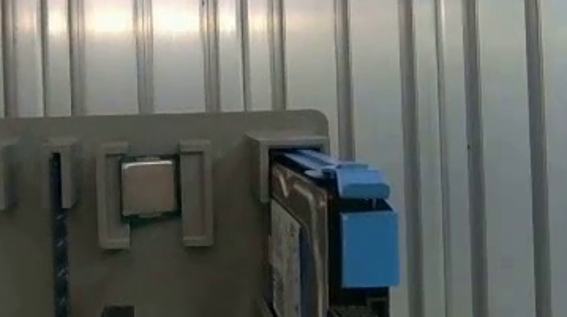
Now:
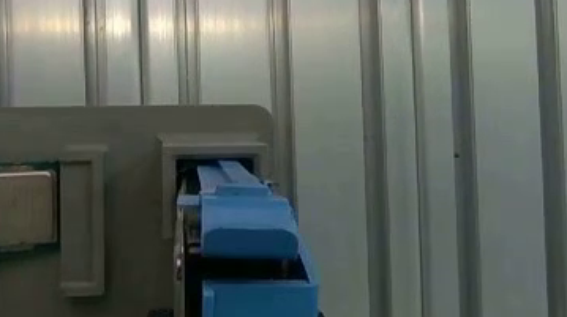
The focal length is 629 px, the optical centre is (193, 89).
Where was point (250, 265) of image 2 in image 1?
[372, 201]
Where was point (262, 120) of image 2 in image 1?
[332, 121]
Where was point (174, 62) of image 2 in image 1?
[268, 79]
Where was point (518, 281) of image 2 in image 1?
[513, 236]
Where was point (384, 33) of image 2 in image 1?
[417, 59]
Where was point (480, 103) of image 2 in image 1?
[486, 108]
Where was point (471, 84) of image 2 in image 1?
[479, 95]
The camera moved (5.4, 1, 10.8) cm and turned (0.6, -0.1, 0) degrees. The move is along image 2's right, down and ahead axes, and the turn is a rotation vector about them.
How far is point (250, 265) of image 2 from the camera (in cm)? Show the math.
In image 1: (372, 201)
Lens distortion: small
Corrected for the turn = (372, 201) rotated by (-0.6, 0.1, 0) degrees = (374, 208)
Disparity in x = 374 - 250 = 124 px
Pixels from centre = 374 - 193 = 181 px
Depth = (focal length · move right - pixels from centre · move ahead) / disparity = (629 · 5.4 - 181 · 10.8) / 124 = (3396.6 - 1954.8) / 124 = 1441.8 / 124 = 11.6 cm
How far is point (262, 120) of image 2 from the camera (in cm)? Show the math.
In image 1: (332, 121)
Lens distortion: small
Corrected for the turn = (332, 121) rotated by (-0.6, 0.1, 0) degrees = (333, 128)
Disparity in x = 333 - 262 = 71 px
Pixels from centre = 333 - 193 = 140 px
Depth = (focal length · move right - pixels from centre · move ahead) / disparity = (629 · 5.4 - 140 · 10.8) / 71 = (3396.6 - 1512) / 71 = 1884.6 / 71 = 26.5 cm
